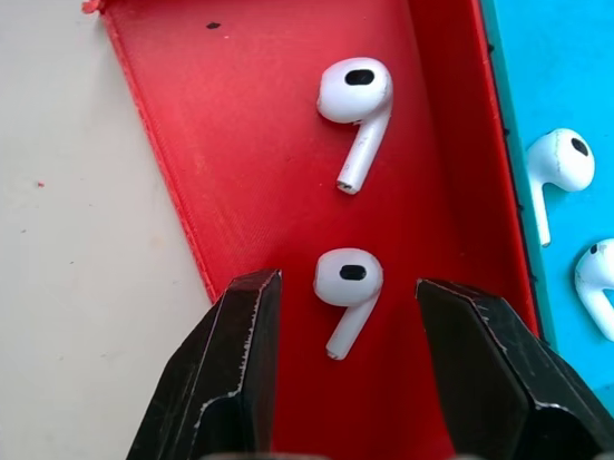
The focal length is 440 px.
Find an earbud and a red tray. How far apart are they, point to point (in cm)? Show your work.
Earbud: at (354, 88), depth ≈ 10.4 cm
Red tray: at (249, 156), depth ≈ 11.3 cm
Gap across the image ≈ 3.0 cm
Depth gap = 11.3 − 10.4 = 0.9 cm
Straight-line distance = √(gap across the image² + depth gap²) = √(3.0² + 0.9²) = 3.1 cm
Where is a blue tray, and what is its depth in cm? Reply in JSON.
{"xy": [587, 66], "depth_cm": 11.8}
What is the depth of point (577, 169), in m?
0.110
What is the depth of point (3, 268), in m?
0.114
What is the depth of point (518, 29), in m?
0.114
